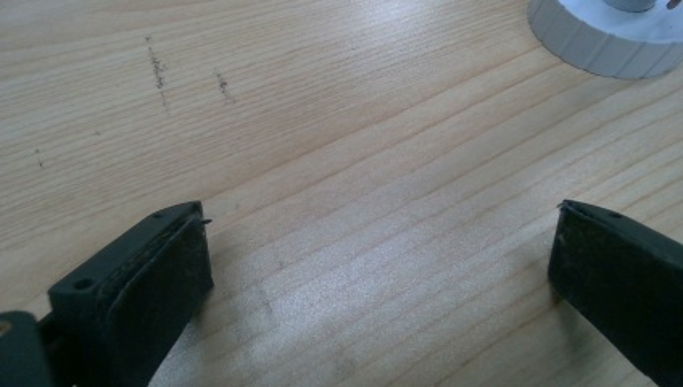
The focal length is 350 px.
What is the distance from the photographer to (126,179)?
109 millimetres

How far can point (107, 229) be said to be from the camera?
10.2 centimetres

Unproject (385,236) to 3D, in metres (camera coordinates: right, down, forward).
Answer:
(0.013, 0.012, 0.101)

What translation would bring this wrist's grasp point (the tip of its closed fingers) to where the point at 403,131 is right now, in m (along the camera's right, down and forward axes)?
(0.011, -0.028, 0.004)

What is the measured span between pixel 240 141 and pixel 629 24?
0.139 m

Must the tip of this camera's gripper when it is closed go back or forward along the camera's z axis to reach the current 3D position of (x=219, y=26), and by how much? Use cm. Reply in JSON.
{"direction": "forward", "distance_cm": 2.7}

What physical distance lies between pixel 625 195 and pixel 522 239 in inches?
1.48

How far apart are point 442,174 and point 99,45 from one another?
0.139m

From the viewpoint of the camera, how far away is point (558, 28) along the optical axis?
0.128 metres

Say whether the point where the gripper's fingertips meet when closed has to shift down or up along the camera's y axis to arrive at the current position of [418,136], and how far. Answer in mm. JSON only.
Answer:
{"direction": "up", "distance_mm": 27}

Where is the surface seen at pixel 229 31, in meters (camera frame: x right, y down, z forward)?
(-0.045, -0.065, 0.139)

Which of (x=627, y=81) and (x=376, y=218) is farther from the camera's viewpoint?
(x=627, y=81)

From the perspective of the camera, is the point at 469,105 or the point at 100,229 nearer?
the point at 100,229

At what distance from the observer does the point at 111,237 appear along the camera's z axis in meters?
0.100

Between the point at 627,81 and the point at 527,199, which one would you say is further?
the point at 627,81

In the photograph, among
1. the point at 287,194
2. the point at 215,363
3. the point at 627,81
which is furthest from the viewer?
the point at 627,81

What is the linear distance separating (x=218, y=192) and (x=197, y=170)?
11 millimetres

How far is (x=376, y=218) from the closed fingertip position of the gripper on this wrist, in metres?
0.011

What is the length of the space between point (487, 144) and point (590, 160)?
0.033 meters

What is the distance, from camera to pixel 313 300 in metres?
0.093

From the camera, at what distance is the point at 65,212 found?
4.11 inches

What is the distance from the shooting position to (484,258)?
0.319ft

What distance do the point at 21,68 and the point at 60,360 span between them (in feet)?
0.433

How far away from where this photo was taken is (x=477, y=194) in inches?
4.19

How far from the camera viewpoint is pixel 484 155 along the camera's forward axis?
0.370 feet

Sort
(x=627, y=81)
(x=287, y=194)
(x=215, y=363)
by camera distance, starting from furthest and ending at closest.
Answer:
(x=627, y=81) > (x=287, y=194) > (x=215, y=363)

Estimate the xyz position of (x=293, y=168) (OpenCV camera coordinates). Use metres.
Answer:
(-0.015, -0.008, 0.111)
